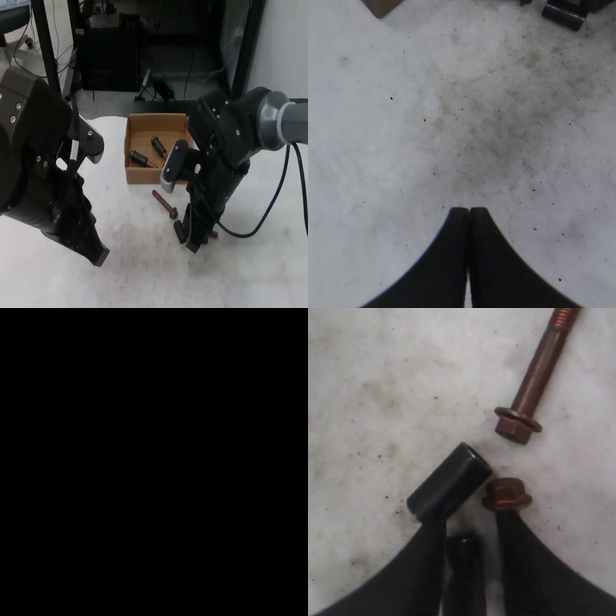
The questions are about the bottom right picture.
please estimate depth for the black sleeve at column 461, row 561
Answer in a sentence.
The depth is 131 millimeters.
How distant is the bench at column 345, row 385 from the black sleeve at column 461, row 561? Tell me briefly.
approx 87 millimeters
In this picture, how far from the camera is the bench at column 345, row 385? Tell me briefly.
Maybe 133 millimeters.
How far back from the lens is the point at column 460, row 323? Answer in a sentence.
I'd estimate 129 millimeters.
So how far away from us is the point at column 552, row 383 in this picture? Answer in a sentence.
Its depth is about 131 millimeters.
The point at column 512, row 390: more than 200 millimeters from the lens or not? Reply YES or NO.
NO
